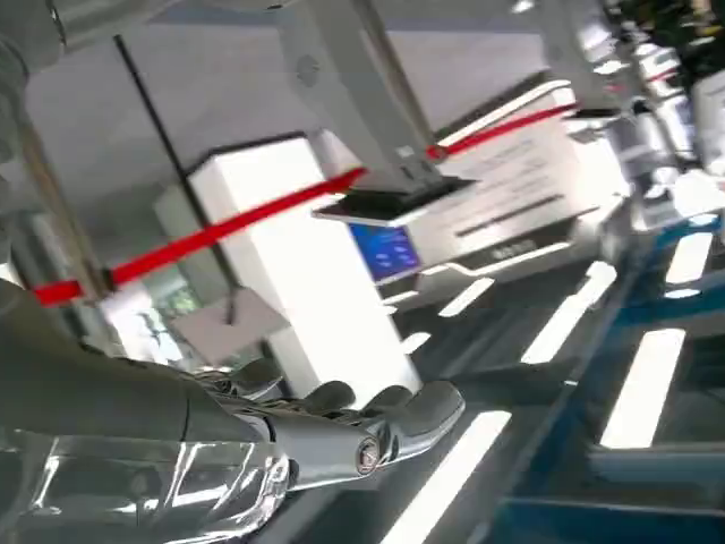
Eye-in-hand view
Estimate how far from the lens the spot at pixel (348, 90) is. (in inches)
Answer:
59.6 in
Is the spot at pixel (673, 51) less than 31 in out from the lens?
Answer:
no
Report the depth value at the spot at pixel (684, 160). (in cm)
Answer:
209.2 cm
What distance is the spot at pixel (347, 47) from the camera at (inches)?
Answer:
60.4 in
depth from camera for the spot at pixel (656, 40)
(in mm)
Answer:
1969 mm
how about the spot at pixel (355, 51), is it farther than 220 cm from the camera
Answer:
no
